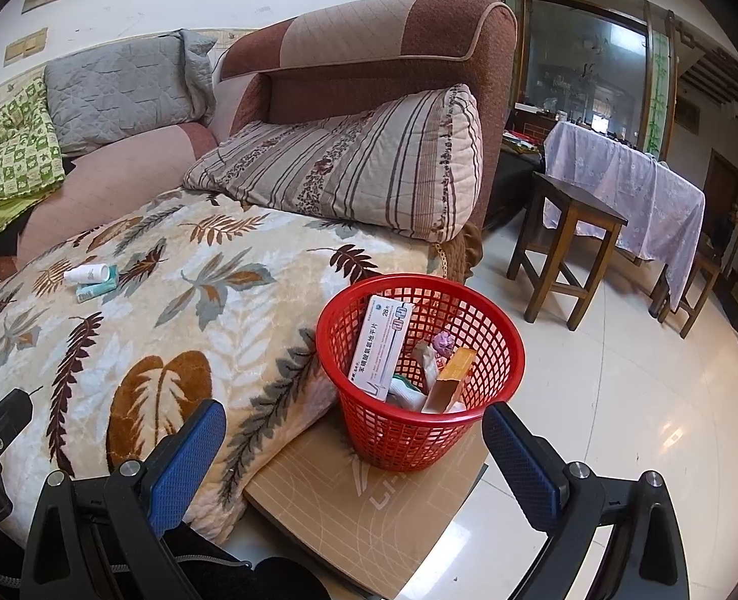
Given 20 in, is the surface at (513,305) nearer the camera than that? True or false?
false
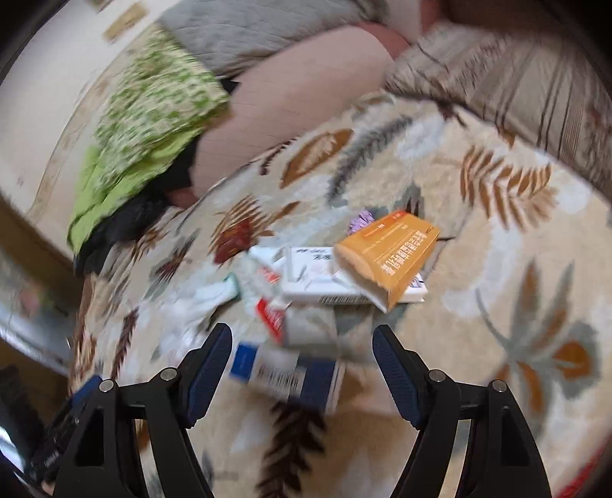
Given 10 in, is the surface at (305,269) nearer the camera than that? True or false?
true
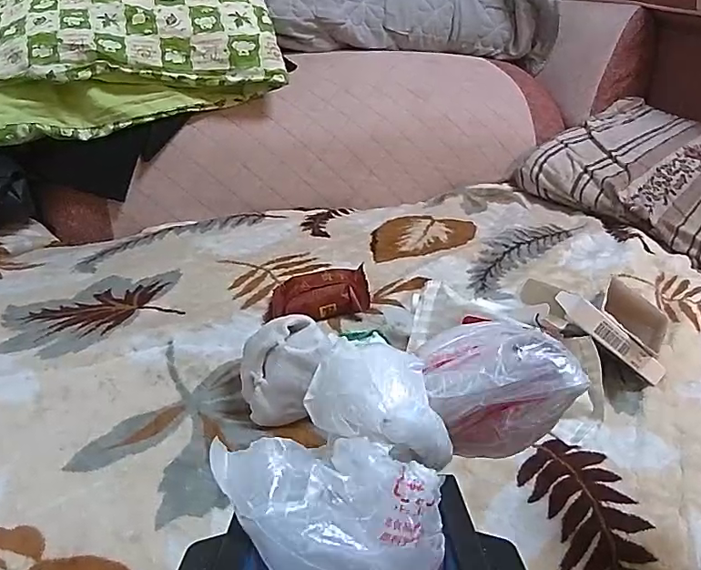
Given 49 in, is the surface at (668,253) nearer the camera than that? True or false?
true
